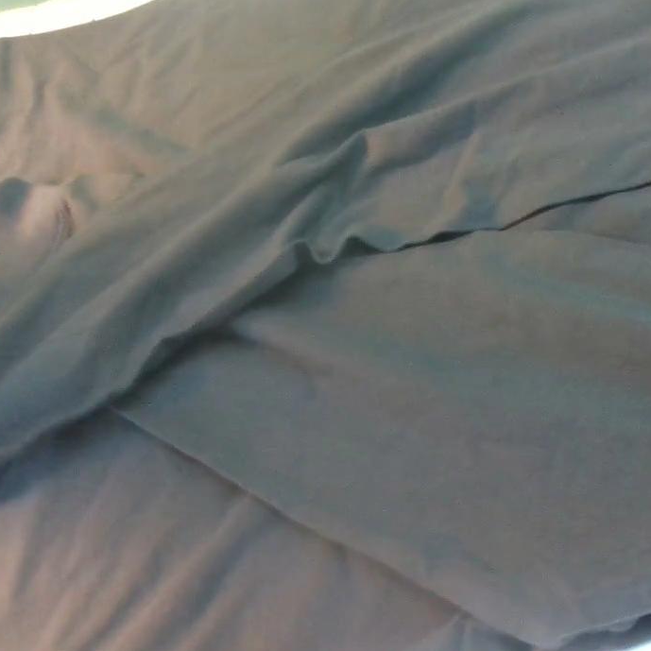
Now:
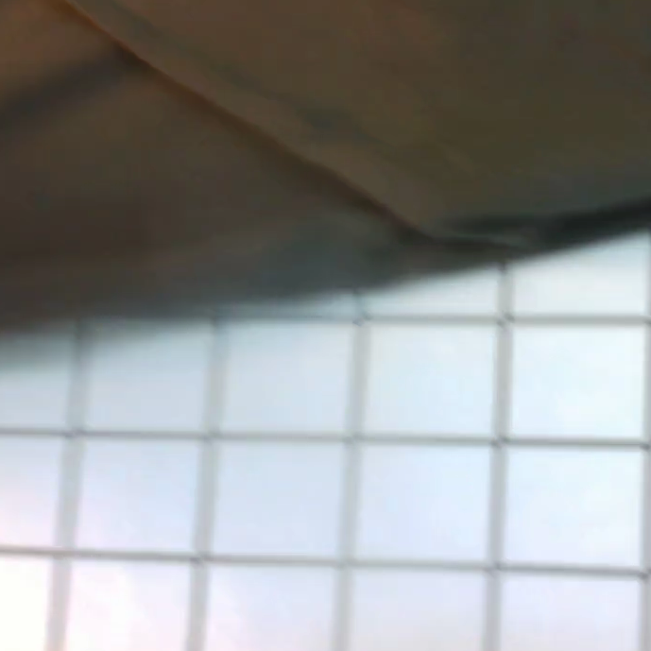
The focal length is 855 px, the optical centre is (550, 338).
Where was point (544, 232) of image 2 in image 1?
[612, 632]
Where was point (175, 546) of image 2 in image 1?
out of view
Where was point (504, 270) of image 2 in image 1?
out of view
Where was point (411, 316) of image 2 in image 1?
out of view
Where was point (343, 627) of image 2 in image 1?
out of view
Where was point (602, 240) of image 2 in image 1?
out of view
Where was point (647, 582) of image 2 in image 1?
out of view
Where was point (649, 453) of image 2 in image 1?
out of view
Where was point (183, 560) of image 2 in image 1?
out of view
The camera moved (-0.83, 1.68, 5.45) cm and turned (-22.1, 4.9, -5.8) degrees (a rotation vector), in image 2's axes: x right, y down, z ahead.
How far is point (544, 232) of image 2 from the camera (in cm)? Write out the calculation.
In image 1: (612, 632)
Lens distortion: small
Corrected for the turn = (612, 632) rotated by (22.1, -4.9, 5.8) degrees = (525, 292)
Disparity in y = 292 − 232 = 60 px
Pixels from centre = 292 − 338 = -46 px
Depth = (focal length × move down − pixels from centre × move ahead) / disparity = (855 × 1.68 − (-46) × 5.45) / 60 = (1436.4 − (-250.7)) / 60 = 1687.1 / 60 = 28.1 cm
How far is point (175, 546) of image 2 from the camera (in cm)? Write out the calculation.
In image 1: out of view, so can't triangulate
Estimated depth ≈ 28.8 cm
